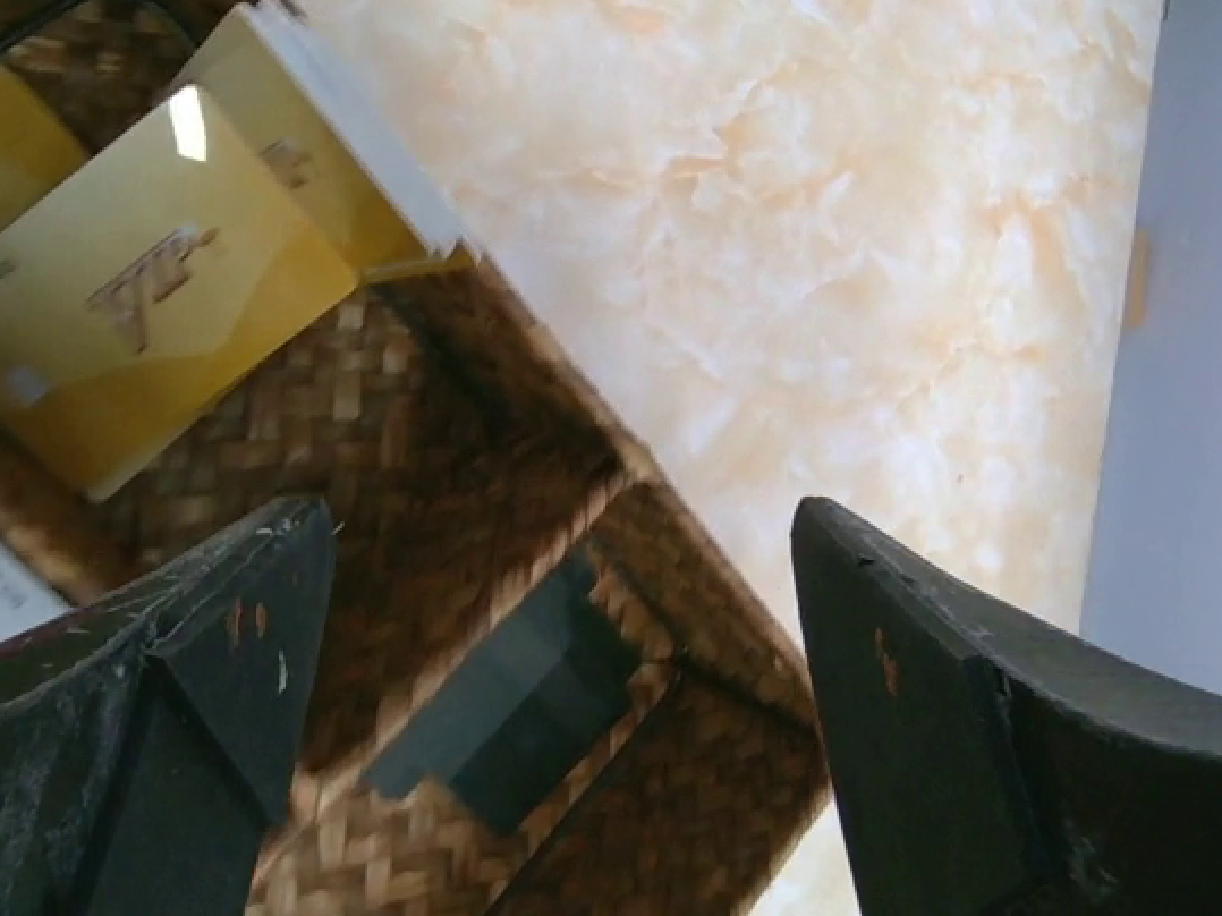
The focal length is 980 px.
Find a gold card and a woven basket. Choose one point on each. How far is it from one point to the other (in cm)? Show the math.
Gold card: pixel (166, 268), depth: about 21.2 cm
Woven basket: pixel (420, 416), depth: about 27.4 cm
Gap in the image plane: about 5.7 cm
Depth gap = 27.4 - 21.2 = 6.2 cm
Straight-line distance = sqrt(gap in the image plane^2 + depth gap^2) = sqrt(5.7^2 + 6.2^2) = 8.4 cm
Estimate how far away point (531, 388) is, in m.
0.234
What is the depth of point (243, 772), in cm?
10.9
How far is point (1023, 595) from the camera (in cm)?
41.0
